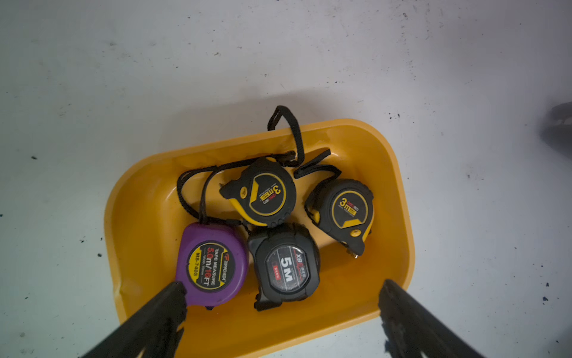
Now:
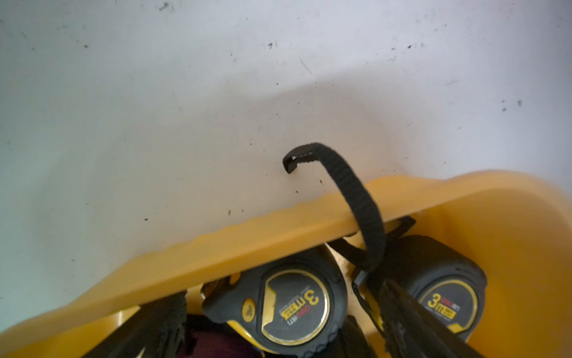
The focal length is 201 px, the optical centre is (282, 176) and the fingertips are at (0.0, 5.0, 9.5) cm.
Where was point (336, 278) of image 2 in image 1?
[290, 180]
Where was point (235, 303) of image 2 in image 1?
[237, 187]
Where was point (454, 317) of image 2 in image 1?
[355, 214]
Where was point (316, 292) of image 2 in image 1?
[279, 187]
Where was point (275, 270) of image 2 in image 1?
[259, 172]
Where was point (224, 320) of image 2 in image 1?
[229, 197]
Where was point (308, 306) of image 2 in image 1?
[275, 194]
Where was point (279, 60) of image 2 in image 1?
[269, 82]
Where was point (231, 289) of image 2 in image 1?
[236, 180]
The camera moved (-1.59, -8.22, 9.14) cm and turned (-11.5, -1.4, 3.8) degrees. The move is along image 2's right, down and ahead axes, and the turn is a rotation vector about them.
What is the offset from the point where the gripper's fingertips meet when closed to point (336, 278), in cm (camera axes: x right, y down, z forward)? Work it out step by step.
Same point in image 1: (290, 180)
Lens distortion: small
Corrected for the turn = (290, 180) rotated by (11.5, 1.4, -3.8) degrees = (294, 139)
Disparity in y = 139 - 278 = -139 px
Pixels from centre = 139 - 176 = -37 px
Depth = (focal length * move down - pixels from centre * move ahead) / disparity = (201 * (-8.22) - (-37) * 9.14) / (-139) = (-1652.22 - (-338.18)) / (-139) = -1314.04 / (-139) = 9.5 cm
Right of the camera ≈ 2.6 cm
Down from the camera ≈ 4.5 cm
From the fingertips = (right, down, depth) - fingertips = (2.6, 4.5, 9.5) - (0.0, 5.0, 9.5) = (2.6, -0.5, 0.0) cm
If I closed now, would that point be between the fingertips? maybe
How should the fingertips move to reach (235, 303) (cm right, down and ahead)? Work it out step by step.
Same point in image 1: (237, 187)
Lens distortion: small
Corrected for the turn = (237, 187) rotated by (11.5, 1.4, -3.8) degrees = (241, 149)
Disparity in y = 149 - 303 = -154 px
Pixels from centre = 149 - 176 = -27 px
Depth = (focal length * move down - pixels from centre * move ahead) / disparity = (201 * (-8.22) - (-27) * 9.14) / (-154) = (-1652.22 - (-246.78)) / (-154) = -1405.44 / (-154) = 9.1 cm
Right of the camera ≈ -2.1 cm
Down from the camera ≈ 5.4 cm
From the fingertips = (right, down, depth) - fingertips = (-2.1, 5.4, 9.1) - (0.0, 5.0, 9.5) = (-2.1, 0.4, -0.4) cm
If I closed now, would that point be between the fingertips? maybe
